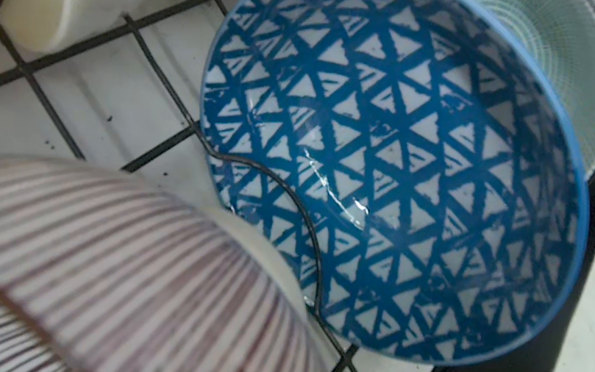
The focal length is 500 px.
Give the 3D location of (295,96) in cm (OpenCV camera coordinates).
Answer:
(0.0, -2.9, 16.8)

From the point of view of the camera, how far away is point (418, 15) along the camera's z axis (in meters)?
0.136

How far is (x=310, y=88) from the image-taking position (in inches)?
6.53

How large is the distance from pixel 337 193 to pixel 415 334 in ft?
0.165

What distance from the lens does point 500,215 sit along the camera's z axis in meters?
0.145

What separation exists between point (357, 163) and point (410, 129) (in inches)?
0.89

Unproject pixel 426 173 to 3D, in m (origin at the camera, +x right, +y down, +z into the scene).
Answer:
(0.043, -0.004, 0.159)

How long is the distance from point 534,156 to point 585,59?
0.222 ft

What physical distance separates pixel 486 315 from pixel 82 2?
129mm

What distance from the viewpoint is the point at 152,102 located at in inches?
7.18

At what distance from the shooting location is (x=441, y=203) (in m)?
0.159

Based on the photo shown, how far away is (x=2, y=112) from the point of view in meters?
0.157

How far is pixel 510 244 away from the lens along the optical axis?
0.141 metres

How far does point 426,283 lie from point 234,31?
0.096 meters

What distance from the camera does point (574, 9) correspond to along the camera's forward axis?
16.4 centimetres

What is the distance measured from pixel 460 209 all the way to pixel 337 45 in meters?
0.062

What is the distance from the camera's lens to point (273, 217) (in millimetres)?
180

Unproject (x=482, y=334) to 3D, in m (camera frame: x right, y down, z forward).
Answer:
(0.053, 0.039, 0.143)
